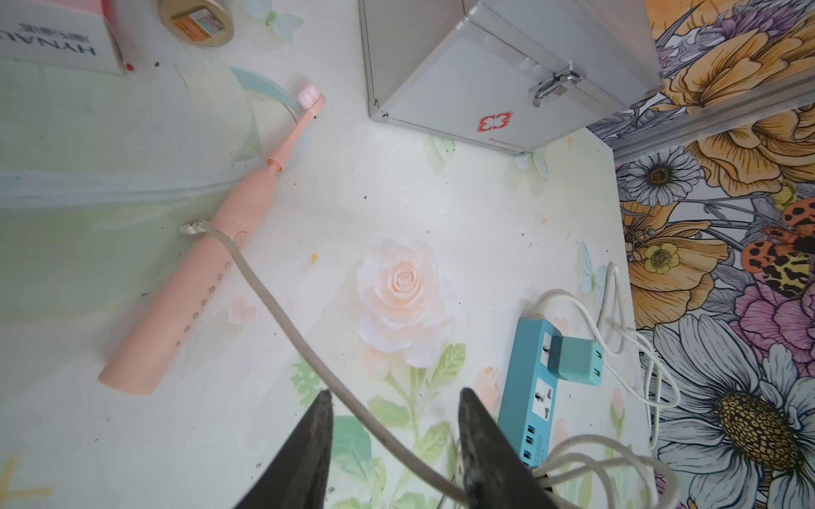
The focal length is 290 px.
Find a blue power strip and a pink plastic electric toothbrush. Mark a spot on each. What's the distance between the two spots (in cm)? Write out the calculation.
Blue power strip: pixel (530, 389), depth: about 30.8 cm
Pink plastic electric toothbrush: pixel (134, 372), depth: about 14.6 cm
Offset in the image plane: about 29.0 cm
Depth offset = 30.8 - 14.6 = 16.2 cm
Straight-line distance = sqrt(offset in the image plane^2 + depth offset^2) = sqrt(29.0^2 + 16.2^2) = 33.2 cm
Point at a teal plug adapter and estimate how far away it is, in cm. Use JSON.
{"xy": [575, 356], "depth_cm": 31.3}
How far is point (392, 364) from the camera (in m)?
0.252
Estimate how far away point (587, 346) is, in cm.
30.9
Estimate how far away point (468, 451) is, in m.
0.087
